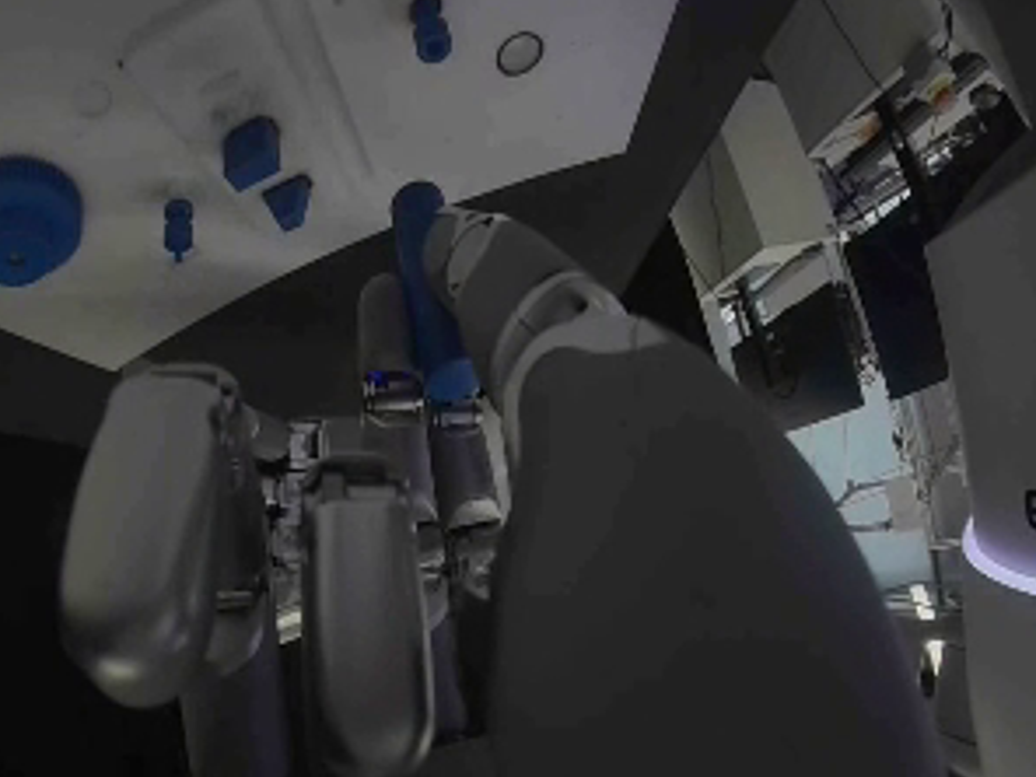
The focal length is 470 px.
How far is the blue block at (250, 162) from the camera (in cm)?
16.1
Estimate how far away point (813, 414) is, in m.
1.47
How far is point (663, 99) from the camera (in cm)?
25.5
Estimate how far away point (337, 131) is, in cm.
18.3
